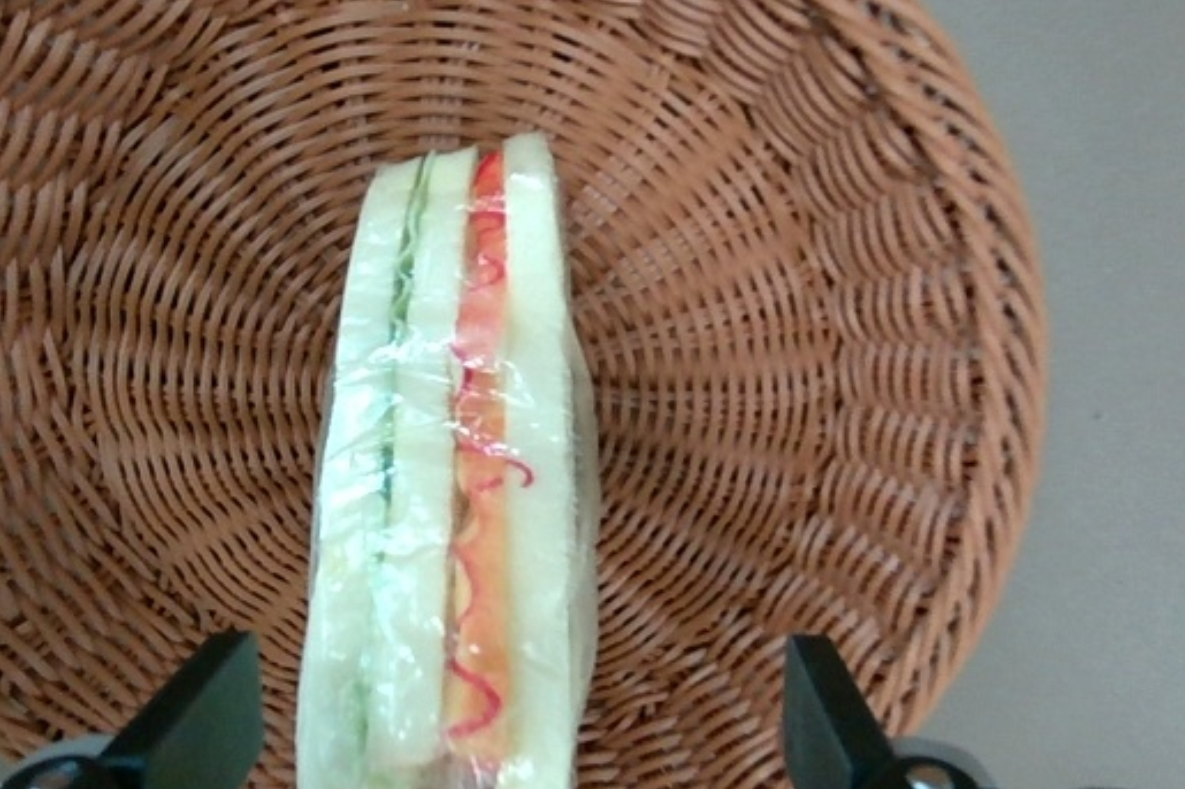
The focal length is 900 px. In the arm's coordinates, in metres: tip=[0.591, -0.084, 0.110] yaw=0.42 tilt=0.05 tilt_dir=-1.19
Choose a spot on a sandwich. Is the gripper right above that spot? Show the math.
Sandwich: at (452, 511)
Going straight down, the gripper lands at: (529, 647)
Offset right in the image ≈ -0.014 m
Offset up in the image ≈ 0.022 m
Image right, in the arm's axes = (cos(yaw), sin(yaw)) = (cos(0.42), sin(0.42)) = (0.913, 0.408)
Image up, in the arm's axes = (-sin(yaw), cos(yaw)) = (-0.408, 0.913)
Move = offset right · image right + offset up · image up = -0.014 · (0.913, 0.408) + 0.022 · (-0.408, 0.913) = (-0.022, 0.014) m
Target = tip + move = (0.591, -0.084) + (-0.022, 0.014) = (0.569, -0.070) m
Length of the move = √((-0.022)² + 0.014²) = 0.026 m
Lined up (within 0.02 m)? 0.026 ≥ 0.02, so no
